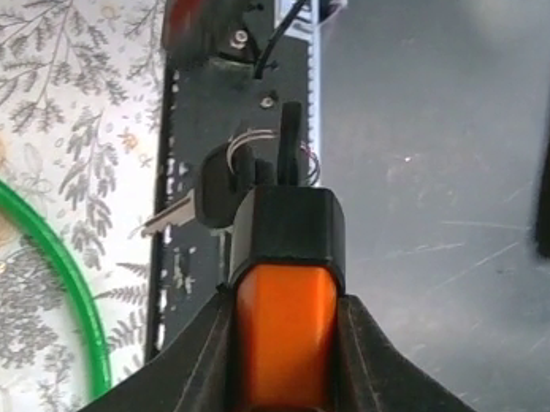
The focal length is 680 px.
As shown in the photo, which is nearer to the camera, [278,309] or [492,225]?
[278,309]

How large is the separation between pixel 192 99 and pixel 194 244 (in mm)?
110

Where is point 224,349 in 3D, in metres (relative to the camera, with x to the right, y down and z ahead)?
(-0.009, 0.024, 0.116)

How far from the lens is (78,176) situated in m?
0.451

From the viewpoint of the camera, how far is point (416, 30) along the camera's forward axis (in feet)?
2.153

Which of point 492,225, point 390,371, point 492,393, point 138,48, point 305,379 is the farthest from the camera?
point 492,225

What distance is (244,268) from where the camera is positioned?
0.415ft

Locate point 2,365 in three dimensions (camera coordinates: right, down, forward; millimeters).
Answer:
(-159, 93, 400)

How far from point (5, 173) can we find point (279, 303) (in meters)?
0.350

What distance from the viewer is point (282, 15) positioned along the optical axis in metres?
0.571

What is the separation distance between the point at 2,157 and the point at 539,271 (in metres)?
0.507

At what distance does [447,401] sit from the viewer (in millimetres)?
86

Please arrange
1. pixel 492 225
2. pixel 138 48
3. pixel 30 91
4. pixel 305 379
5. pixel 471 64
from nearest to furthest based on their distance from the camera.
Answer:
pixel 305 379
pixel 30 91
pixel 138 48
pixel 492 225
pixel 471 64

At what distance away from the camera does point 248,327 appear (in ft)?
0.399

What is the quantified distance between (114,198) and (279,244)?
35.2cm

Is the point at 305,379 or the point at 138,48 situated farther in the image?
the point at 138,48

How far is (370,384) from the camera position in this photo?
0.092 metres

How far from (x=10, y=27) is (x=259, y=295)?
39.2cm

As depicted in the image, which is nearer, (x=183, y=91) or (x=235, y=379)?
(x=235, y=379)

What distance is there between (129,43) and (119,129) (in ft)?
0.216

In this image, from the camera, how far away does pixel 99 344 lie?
0.423 m

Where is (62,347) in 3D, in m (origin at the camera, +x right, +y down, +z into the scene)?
(-0.130, 0.087, 0.420)

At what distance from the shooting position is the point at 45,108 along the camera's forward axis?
0.450 m
